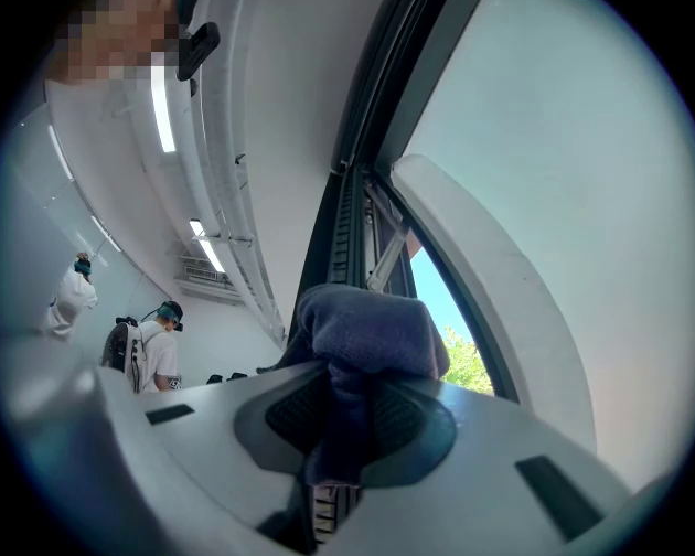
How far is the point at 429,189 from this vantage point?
239mm

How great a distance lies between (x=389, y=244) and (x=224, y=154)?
807 mm

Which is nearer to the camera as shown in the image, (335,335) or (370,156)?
(335,335)

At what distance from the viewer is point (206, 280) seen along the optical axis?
3.24 metres

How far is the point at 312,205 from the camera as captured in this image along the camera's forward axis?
0.52 metres

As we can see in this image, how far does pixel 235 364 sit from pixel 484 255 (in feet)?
13.48

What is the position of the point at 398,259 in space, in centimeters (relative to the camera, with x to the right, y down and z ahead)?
(7.5, -2.7, 23.7)

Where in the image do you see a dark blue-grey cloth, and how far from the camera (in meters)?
(365, 333), 0.087 meters

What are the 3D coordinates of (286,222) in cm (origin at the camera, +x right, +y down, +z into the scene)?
(-22.6, -20.5, 57.9)

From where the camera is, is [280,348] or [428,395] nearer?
[428,395]

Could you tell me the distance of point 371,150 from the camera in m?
0.27

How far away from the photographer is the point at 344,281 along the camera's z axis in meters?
0.16

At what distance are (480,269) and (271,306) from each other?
203.5 centimetres

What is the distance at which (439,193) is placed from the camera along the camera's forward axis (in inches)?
8.87

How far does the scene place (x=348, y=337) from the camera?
8.8 cm

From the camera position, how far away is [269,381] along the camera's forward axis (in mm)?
68

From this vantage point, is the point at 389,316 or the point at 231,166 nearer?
the point at 389,316

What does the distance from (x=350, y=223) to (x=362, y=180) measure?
13.6 cm
